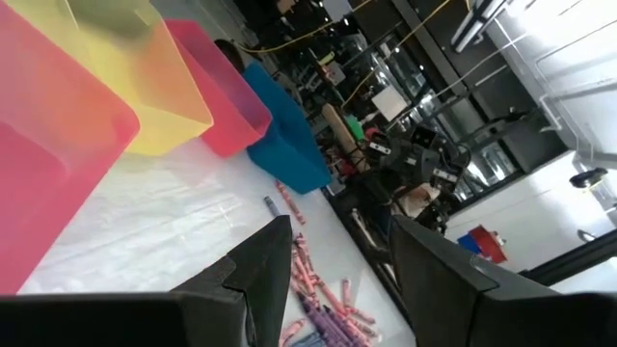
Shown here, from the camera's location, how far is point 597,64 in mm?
3474

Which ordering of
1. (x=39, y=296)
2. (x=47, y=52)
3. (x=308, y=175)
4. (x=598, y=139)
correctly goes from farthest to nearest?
1. (x=598, y=139)
2. (x=308, y=175)
3. (x=47, y=52)
4. (x=39, y=296)

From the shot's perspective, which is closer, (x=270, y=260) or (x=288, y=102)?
(x=270, y=260)

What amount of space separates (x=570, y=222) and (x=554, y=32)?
2.642 metres

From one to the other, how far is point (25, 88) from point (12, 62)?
1.7cm

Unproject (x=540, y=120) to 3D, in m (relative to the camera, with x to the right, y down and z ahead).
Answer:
(3.503, -0.862, 4.721)

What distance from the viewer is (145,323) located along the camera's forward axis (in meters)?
0.036

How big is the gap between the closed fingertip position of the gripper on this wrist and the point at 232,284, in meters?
0.055

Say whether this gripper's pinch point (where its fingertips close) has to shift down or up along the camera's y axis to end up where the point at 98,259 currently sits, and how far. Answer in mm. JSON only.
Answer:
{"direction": "down", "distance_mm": 40}

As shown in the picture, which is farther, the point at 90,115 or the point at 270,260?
the point at 90,115

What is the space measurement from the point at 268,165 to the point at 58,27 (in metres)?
0.361

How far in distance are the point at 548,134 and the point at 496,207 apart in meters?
1.334

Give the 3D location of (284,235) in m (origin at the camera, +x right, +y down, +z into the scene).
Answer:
(-0.008, 0.017, 0.089)

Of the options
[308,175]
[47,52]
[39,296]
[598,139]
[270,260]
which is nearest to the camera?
[39,296]

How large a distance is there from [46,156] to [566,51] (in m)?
5.028

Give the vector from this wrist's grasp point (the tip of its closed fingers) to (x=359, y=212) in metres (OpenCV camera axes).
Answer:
(0.119, 0.079, 0.737)

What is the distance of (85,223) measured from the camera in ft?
0.733

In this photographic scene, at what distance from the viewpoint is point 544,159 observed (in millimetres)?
4665

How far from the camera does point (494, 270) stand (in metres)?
0.066

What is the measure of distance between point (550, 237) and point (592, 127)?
64.31 inches

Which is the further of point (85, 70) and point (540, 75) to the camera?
point (540, 75)

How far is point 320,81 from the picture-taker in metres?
5.077

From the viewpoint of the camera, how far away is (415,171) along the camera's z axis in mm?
594

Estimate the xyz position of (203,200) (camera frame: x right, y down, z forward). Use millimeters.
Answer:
(-125, 29, 362)

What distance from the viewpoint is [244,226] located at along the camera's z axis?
40.7cm

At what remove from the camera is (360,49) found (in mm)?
4889

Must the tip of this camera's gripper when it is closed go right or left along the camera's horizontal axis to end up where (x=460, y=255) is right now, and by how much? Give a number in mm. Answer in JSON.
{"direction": "right", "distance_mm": 25}
